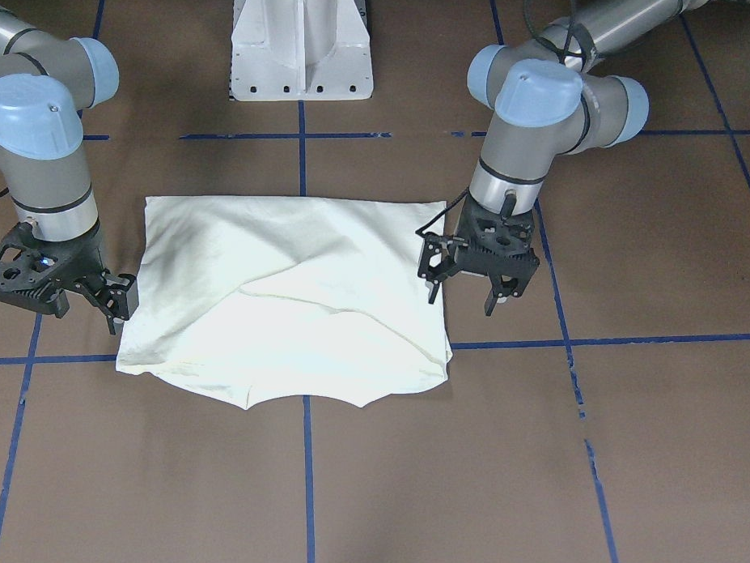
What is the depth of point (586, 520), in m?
0.748
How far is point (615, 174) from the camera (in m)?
1.001
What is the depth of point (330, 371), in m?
0.817
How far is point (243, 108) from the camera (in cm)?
101.7
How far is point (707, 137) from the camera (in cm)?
104.3
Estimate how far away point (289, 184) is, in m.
0.957
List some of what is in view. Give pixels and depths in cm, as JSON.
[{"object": "cream long-sleeve cat shirt", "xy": [247, 301], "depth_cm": 83.1}]
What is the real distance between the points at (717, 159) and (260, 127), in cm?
83.2
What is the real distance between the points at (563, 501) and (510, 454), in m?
0.088
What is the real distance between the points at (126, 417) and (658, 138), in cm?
102.1
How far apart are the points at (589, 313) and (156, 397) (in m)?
0.671
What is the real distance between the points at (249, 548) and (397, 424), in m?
0.253
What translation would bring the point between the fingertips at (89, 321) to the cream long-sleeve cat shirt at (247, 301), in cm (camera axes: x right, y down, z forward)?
19.0, -2.1, 10.0
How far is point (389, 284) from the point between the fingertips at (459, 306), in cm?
13.3
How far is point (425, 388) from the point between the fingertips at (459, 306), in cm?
13.6
